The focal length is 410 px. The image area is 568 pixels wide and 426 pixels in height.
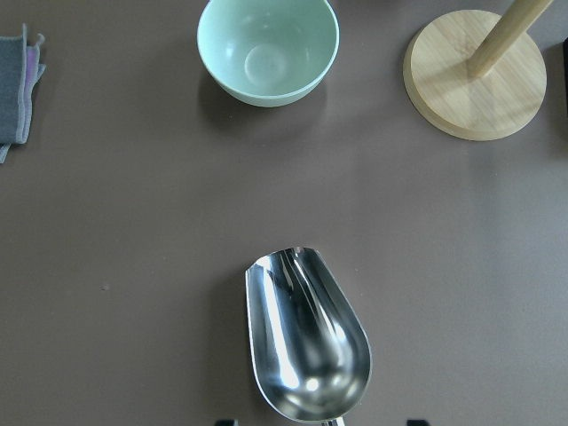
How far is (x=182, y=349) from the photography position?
1.231ft

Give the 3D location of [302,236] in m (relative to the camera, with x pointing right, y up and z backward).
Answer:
(0.017, -0.024, -0.399)

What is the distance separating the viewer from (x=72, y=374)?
0.370 meters

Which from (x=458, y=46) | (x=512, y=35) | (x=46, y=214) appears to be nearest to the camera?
(x=512, y=35)

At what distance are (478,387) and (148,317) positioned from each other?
12.12 inches

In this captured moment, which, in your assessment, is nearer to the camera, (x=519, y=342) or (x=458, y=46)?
(x=519, y=342)

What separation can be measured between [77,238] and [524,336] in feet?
1.421

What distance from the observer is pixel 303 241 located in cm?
39.8

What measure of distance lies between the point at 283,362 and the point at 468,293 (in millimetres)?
186

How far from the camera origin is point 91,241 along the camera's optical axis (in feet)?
1.301

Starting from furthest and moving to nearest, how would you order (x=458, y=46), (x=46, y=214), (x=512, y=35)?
(x=458, y=46) → (x=46, y=214) → (x=512, y=35)

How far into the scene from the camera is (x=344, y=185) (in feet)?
1.349

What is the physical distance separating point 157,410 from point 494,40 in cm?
45.9

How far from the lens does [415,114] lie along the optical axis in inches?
16.89

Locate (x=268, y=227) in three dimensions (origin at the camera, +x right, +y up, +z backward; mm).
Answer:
(-16, -16, -401)

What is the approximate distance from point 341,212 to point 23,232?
1.018 feet

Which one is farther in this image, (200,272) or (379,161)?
(379,161)

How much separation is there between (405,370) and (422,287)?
0.252 ft

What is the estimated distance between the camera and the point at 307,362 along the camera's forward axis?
0.352 meters

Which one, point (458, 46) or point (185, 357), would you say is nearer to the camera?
point (185, 357)

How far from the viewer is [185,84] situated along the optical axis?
1.425ft

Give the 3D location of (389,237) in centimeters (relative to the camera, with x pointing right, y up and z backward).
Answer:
(10.1, -2.5, -40.0)

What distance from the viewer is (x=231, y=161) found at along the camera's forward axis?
416mm
